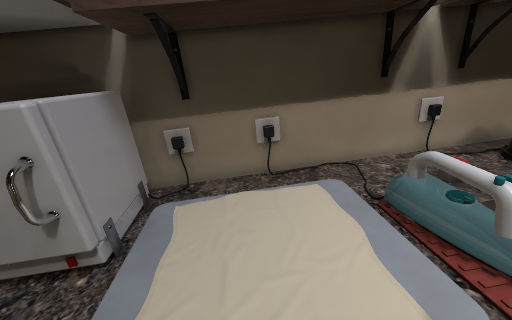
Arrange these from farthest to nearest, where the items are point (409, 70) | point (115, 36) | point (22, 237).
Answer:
1. point (409, 70)
2. point (115, 36)
3. point (22, 237)

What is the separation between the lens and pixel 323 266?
0.38 meters

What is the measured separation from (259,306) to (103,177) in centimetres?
40.8

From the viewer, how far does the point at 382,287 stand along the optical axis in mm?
339

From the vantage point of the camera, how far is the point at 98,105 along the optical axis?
495 millimetres

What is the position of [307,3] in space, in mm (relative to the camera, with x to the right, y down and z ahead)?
(116, -352, 497)

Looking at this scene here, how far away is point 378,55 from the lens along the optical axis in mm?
721

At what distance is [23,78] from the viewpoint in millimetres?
628

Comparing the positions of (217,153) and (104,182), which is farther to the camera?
(217,153)

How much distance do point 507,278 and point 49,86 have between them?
1.10 m

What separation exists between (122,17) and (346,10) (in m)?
0.55

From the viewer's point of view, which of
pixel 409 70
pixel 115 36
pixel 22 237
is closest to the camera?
pixel 22 237

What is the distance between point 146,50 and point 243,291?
2.193 feet

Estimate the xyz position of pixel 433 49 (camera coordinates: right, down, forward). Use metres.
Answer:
(0.590, -0.367, 0.735)

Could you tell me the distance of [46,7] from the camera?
448 millimetres

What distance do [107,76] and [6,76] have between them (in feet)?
0.87

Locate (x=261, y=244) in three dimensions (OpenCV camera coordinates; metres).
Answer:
(0.011, 0.172, 0.449)

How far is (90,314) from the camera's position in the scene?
367 mm

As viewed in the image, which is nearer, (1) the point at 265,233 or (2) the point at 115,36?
(1) the point at 265,233

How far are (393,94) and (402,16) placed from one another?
0.771 feet

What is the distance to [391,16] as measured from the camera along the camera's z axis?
0.68 m

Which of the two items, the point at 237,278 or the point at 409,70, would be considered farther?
the point at 409,70

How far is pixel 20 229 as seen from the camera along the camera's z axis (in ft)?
1.26
